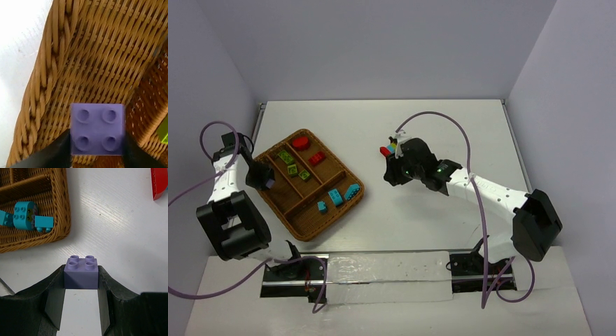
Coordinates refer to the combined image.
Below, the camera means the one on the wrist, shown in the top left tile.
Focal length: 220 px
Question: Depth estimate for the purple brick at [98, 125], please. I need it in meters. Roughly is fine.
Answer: 0.13 meters

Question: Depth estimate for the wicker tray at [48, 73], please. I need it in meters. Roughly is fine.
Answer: 0.14 meters

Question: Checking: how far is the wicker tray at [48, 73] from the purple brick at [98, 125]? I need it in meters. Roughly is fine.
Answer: 0.05 meters

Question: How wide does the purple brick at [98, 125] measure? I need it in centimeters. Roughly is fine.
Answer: 3 centimeters

